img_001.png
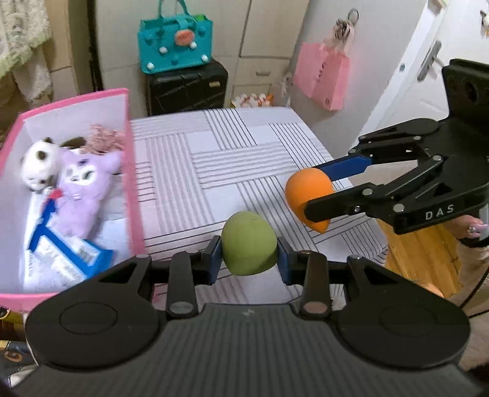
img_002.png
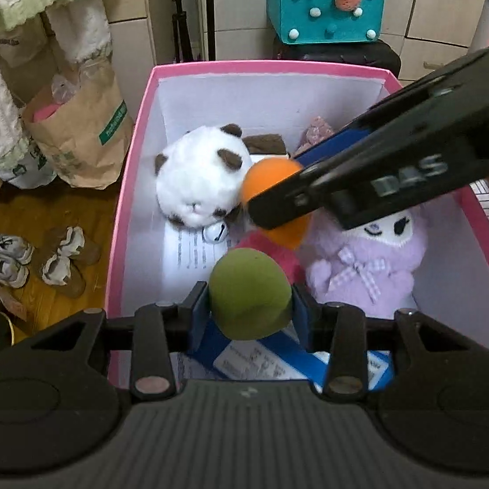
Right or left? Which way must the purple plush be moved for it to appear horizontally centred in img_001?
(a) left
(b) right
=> (b) right
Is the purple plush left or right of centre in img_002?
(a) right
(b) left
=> (a) right
